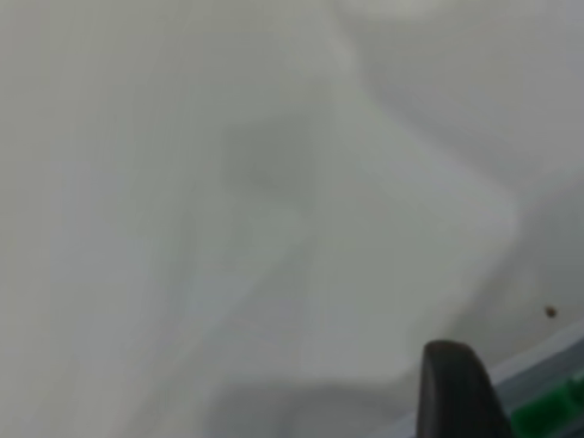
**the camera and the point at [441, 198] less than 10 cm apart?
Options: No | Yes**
No

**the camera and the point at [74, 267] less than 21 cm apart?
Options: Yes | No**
No

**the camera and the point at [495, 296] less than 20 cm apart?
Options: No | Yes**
No

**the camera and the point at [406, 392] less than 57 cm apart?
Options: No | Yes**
Yes

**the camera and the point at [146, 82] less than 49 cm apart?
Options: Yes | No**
Yes

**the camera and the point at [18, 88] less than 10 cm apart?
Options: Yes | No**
No

